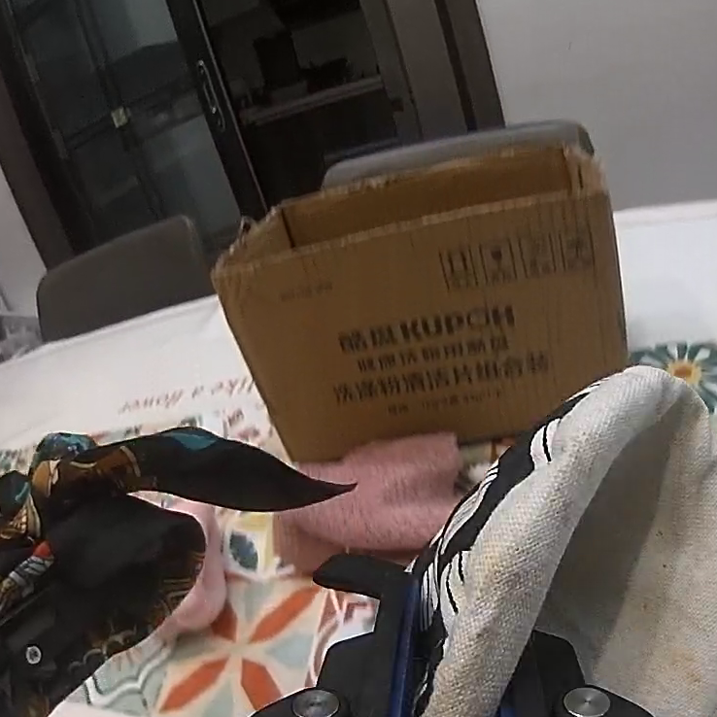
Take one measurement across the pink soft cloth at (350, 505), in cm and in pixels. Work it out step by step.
True size: about 10.3 cm
Edges: (275, 518), (455, 489)
Size in pixels = sqrt((455 - 275)^2 + (518 - 489)^2) = 182 px
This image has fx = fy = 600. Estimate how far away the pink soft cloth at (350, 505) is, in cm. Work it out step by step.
Depth = focal length * true size / size in pixels = 600 * 10.3 / 182 = 34.0 cm
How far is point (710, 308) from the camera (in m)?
0.46
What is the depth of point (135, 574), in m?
0.15
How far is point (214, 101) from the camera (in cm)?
138.7
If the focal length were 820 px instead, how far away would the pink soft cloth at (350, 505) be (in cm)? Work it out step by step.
Depth = focal length * true size / size in pixels = 820 * 10.3 / 182 = 46.4 cm
